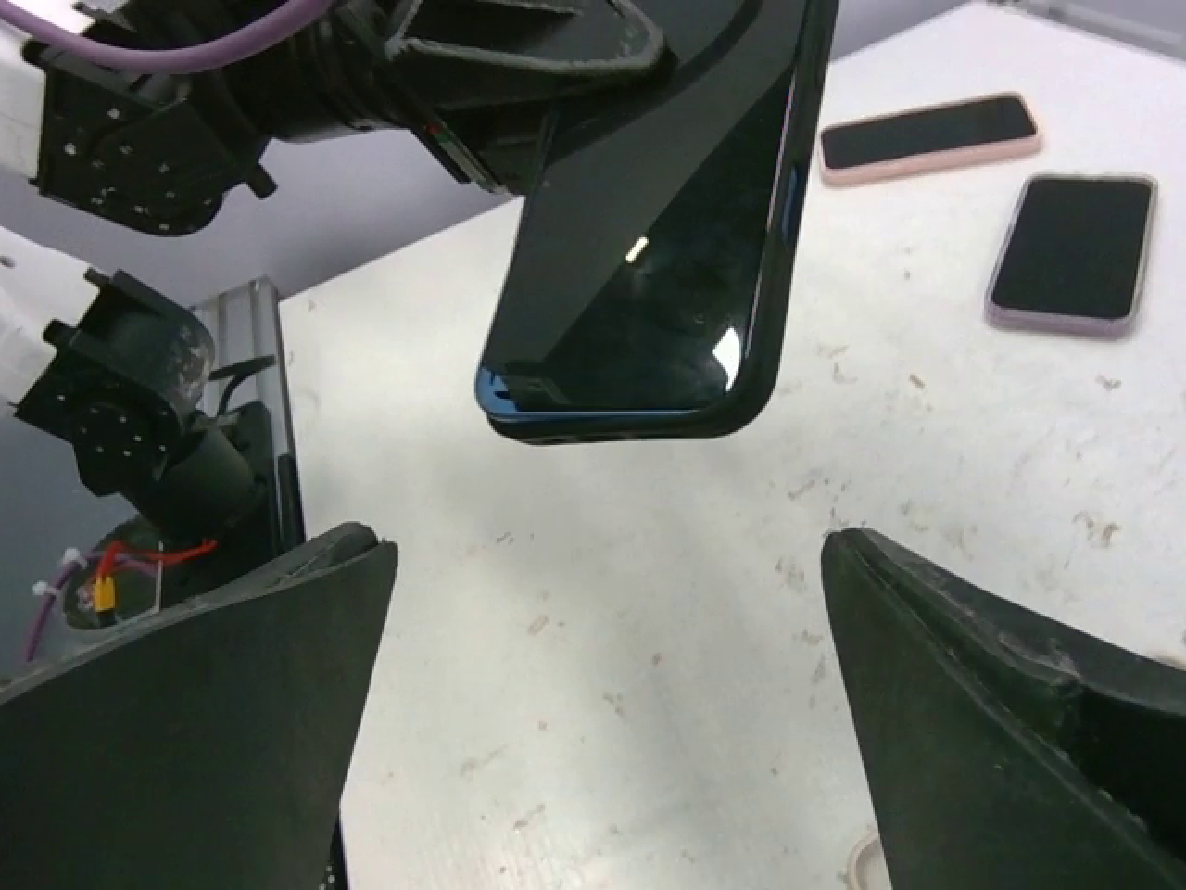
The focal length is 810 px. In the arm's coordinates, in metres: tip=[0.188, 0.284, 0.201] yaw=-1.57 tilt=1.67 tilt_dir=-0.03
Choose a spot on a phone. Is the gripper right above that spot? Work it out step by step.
Phone: at (1075, 249)
Going straight down, the gripper lands at: (752, 888)
Offset right in the image ≈ 0.229 m
Offset up in the image ≈ 0.317 m
Image right, in the arm's axes = (cos(yaw), sin(yaw)) = (cos(-1.57), sin(-1.57)) = (0.001, -1.000)
Image up, in the arm's axes = (-sin(yaw), cos(yaw)) = (1.000, 0.001)
Move = offset right * image right + offset up * image up = 0.229 * (0.001, -1.000) + 0.317 * (1.000, 0.001) = (0.317, -0.229) m
New position = tip + move = (0.188, 0.284) + (0.317, -0.229) = (0.505, 0.055) m
Distance to move = sqrt(0.317^2 + (-0.229)^2) = 0.391 m
Lined up (within 0.02 m)? 0.391 >= 0.02, so no
